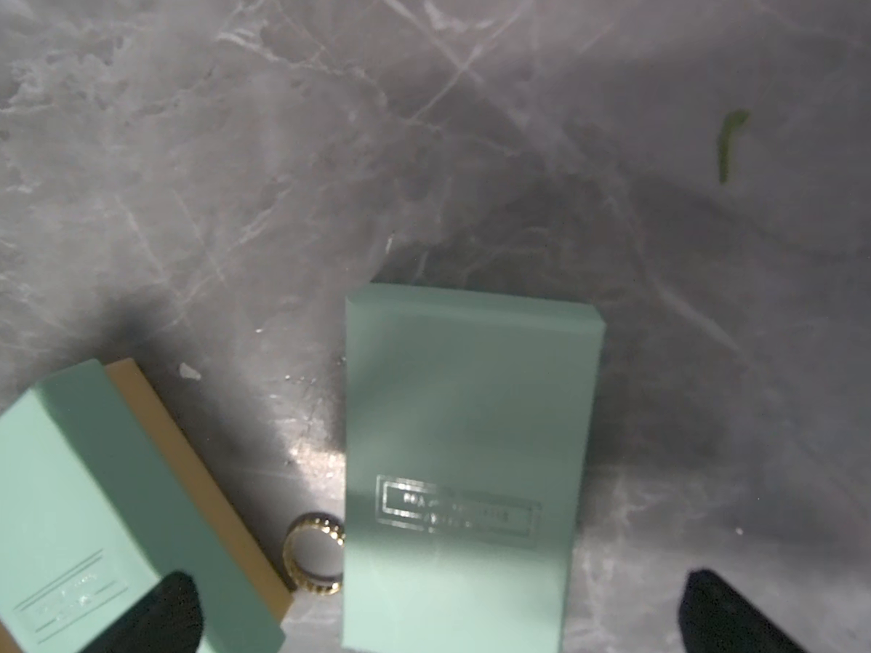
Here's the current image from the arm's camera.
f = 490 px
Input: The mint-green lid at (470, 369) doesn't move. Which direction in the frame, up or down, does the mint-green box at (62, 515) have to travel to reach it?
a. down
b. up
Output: b
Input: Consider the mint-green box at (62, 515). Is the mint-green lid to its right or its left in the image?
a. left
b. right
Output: b
